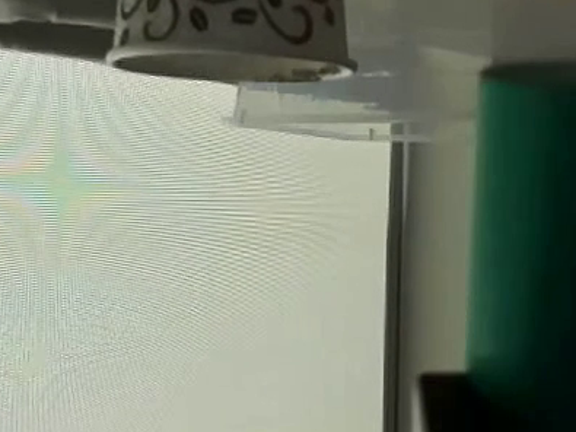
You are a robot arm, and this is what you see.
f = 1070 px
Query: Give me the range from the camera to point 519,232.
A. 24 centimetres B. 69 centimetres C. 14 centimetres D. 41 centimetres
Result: C.
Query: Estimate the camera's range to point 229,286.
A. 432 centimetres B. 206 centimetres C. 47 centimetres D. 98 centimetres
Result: D.
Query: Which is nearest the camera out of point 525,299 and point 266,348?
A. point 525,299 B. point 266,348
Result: A.
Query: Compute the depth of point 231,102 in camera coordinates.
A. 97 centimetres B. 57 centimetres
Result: A.
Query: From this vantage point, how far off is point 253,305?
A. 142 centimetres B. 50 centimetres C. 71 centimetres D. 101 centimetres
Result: D.
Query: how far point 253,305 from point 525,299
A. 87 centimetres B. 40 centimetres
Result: A.
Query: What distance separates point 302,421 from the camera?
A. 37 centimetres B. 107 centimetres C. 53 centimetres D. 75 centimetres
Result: B.
